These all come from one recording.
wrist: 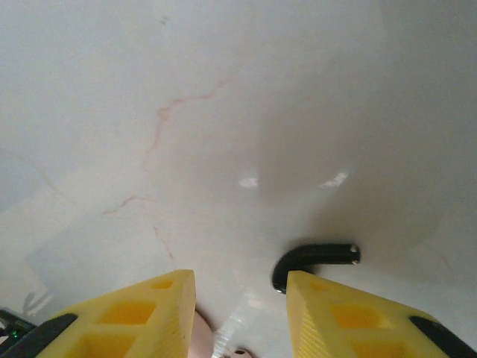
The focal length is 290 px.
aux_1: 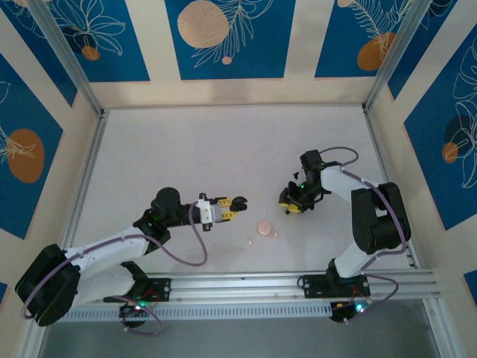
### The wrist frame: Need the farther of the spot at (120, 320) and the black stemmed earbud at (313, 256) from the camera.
The black stemmed earbud at (313, 256).

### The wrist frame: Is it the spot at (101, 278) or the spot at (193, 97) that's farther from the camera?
The spot at (101, 278).

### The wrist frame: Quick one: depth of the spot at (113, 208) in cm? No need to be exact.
15 centimeters.

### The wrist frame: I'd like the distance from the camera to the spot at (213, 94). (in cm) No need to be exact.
9 centimeters.

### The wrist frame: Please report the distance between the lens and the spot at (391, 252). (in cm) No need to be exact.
9 centimeters.

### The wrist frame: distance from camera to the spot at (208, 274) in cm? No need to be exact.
14 centimeters.

